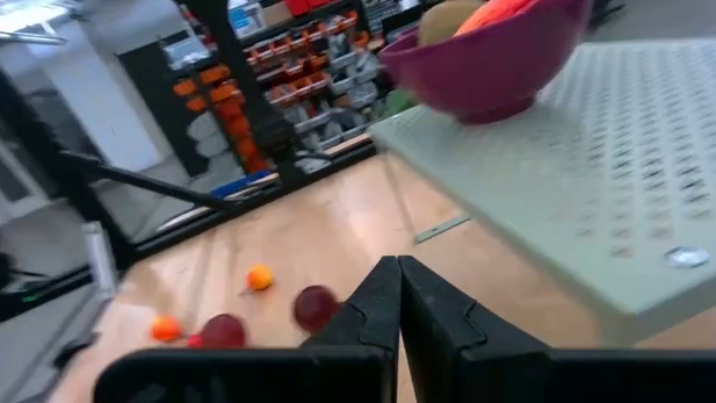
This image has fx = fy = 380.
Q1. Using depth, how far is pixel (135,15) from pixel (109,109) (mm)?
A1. 1200 mm

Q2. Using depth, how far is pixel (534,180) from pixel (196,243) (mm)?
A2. 674 mm

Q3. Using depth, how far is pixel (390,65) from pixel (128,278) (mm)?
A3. 658 mm

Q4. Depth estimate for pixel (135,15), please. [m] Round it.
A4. 4.34 m

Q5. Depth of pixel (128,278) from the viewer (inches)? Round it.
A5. 27 in

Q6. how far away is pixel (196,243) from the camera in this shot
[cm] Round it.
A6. 73 cm

